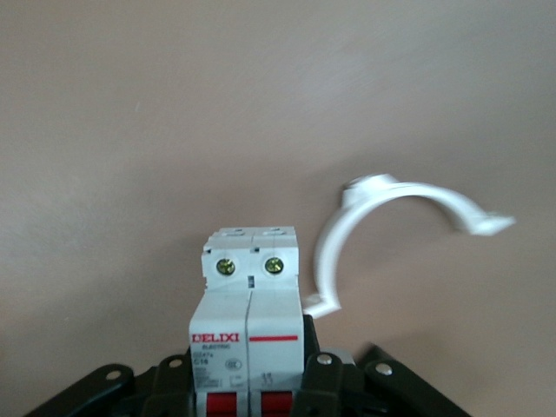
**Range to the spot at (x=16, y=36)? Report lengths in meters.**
It's 0.21 meters away.

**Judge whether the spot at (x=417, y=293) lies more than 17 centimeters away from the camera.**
yes

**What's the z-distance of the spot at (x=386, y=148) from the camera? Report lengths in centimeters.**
The depth is 23 centimeters.

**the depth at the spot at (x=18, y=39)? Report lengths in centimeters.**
Roughly 21 centimeters.

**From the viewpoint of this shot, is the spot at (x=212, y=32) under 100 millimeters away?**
no

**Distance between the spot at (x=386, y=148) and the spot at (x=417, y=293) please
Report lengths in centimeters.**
The distance is about 11 centimeters.

